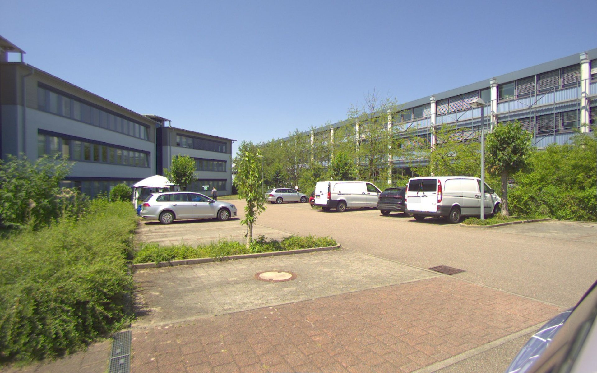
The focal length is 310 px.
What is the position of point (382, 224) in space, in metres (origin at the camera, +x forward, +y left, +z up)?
(12.28, -3.51, -1.59)

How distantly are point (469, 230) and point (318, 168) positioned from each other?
24.2m

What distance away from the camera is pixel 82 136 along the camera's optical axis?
26189mm

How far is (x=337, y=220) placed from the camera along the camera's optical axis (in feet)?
45.6

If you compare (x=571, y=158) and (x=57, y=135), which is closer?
(x=571, y=158)

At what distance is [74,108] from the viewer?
1035 inches

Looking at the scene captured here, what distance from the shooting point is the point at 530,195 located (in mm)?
14015

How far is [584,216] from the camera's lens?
1257cm

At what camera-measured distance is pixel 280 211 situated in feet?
63.5

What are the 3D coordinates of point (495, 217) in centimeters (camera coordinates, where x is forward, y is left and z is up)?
(1233, -803, -133)

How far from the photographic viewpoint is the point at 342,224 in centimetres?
1252

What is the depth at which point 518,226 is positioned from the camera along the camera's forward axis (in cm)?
1080

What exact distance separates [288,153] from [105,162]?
65.9 feet

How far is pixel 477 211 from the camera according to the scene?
43.1ft

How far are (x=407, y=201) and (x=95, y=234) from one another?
1181cm

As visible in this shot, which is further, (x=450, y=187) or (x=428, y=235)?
(x=450, y=187)

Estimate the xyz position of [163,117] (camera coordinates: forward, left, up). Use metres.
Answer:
(41.77, 17.72, 8.59)

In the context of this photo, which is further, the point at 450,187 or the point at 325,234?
the point at 450,187

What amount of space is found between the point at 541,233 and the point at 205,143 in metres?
47.2

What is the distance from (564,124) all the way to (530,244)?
20593 mm

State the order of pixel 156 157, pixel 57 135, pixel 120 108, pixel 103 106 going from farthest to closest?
pixel 156 157 > pixel 120 108 > pixel 103 106 > pixel 57 135

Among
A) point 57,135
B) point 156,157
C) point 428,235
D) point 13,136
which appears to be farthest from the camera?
point 156,157

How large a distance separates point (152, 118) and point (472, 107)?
1483 inches
